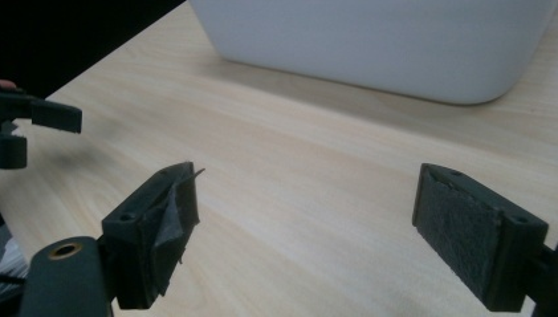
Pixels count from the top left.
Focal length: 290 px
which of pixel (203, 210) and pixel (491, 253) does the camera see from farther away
Pixel (203, 210)

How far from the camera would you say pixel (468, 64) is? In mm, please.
Approximately 175 mm

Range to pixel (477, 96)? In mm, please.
Approximately 186 mm

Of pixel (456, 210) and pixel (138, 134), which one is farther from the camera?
Pixel (138, 134)

